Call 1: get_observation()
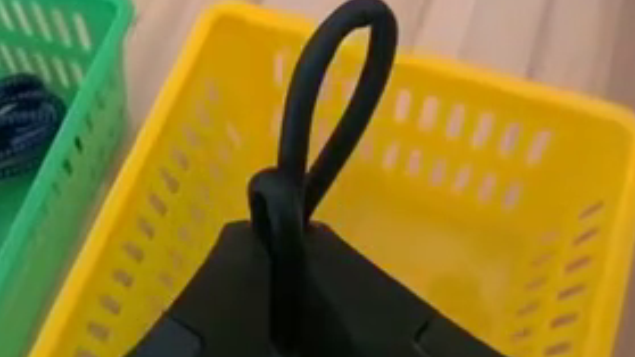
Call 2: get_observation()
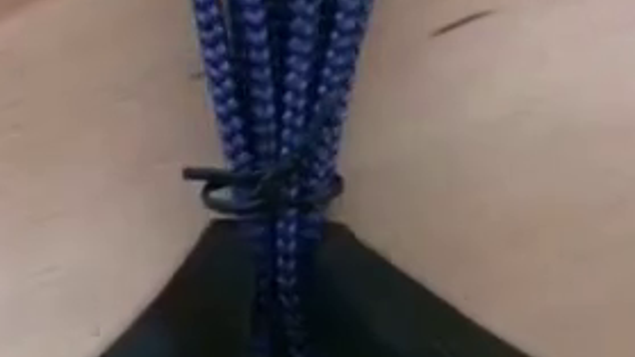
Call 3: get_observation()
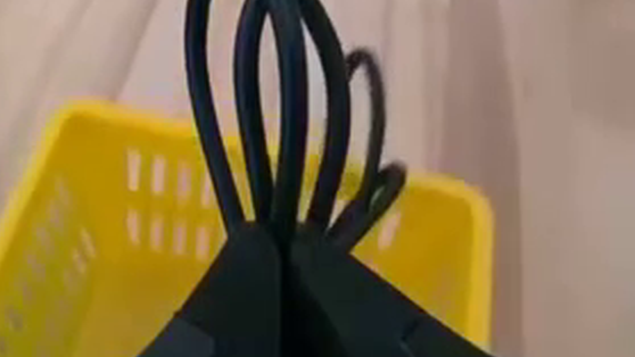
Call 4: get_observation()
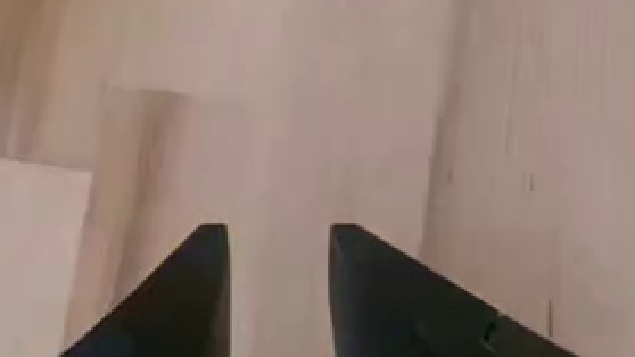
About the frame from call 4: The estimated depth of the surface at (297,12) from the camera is 0.204 meters.
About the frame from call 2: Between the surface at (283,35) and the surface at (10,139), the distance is 0.041 meters.
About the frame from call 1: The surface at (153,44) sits 0.256 meters from the camera.
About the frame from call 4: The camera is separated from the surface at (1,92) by 0.214 meters.
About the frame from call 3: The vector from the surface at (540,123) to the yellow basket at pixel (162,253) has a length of 0.147 meters.
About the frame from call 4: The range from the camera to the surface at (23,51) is 0.215 meters.
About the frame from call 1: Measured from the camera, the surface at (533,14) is 0.257 meters away.
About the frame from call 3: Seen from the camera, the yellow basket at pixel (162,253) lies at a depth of 0.219 meters.
